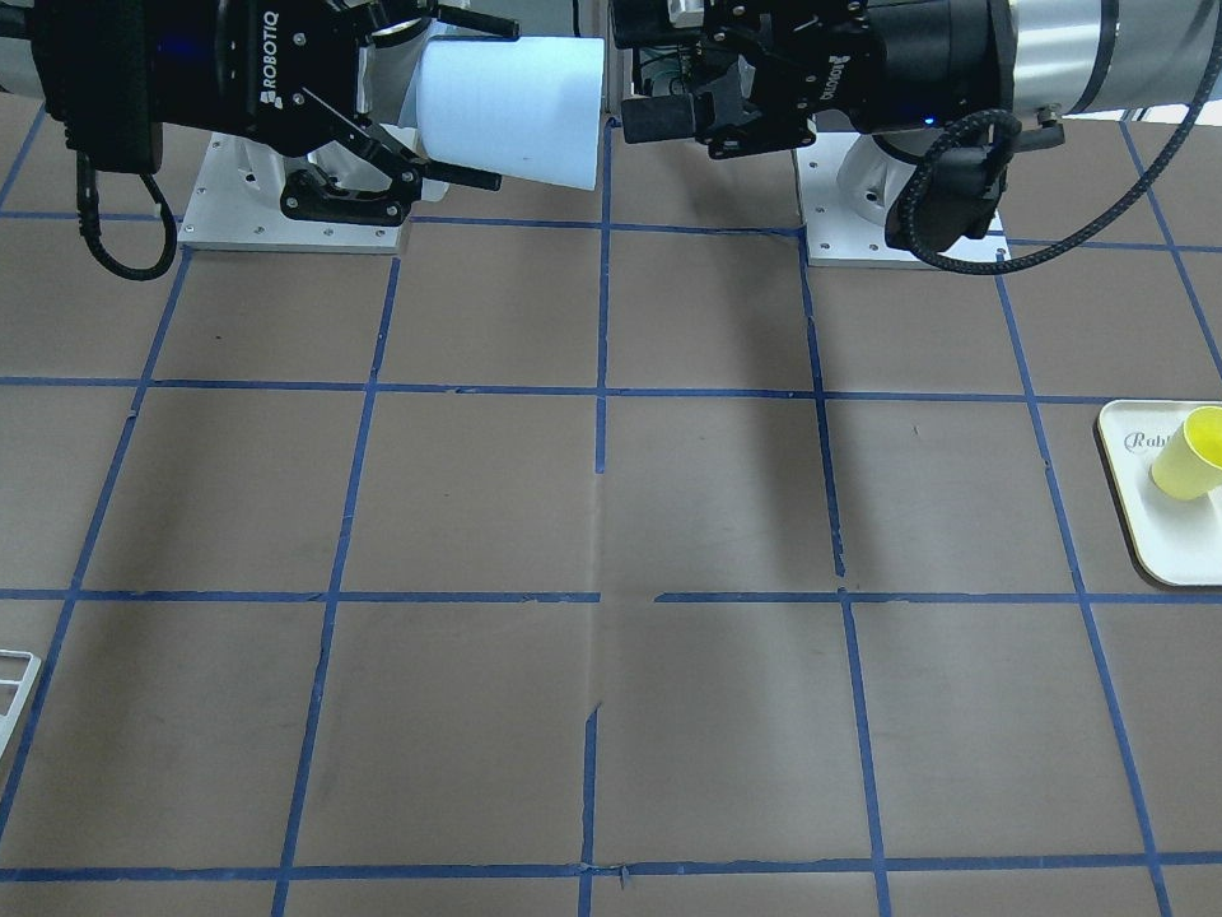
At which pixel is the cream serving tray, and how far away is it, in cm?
(1204, 540), 90.7 cm
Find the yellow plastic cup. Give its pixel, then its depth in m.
(1211, 445), 0.920 m
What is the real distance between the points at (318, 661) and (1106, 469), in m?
0.816
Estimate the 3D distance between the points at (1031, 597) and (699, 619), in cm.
32.9
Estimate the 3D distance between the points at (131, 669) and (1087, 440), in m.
0.974
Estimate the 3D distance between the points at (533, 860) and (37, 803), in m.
0.417
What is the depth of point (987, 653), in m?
0.840
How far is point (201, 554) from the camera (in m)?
0.859
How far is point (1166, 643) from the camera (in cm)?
85.8
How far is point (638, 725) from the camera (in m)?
0.795
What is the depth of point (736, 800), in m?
0.765
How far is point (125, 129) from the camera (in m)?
0.347
